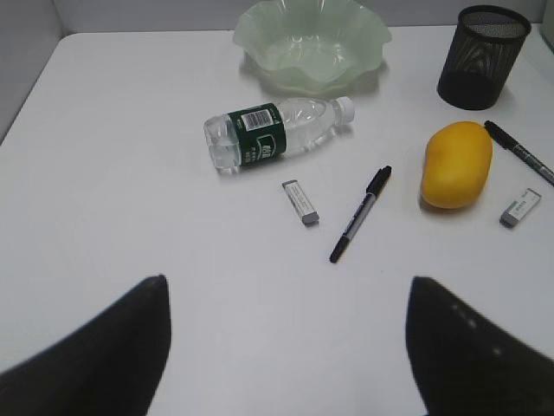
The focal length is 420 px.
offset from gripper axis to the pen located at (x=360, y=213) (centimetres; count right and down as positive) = 8.0, 10.1
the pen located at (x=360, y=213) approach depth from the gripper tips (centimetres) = 29.3
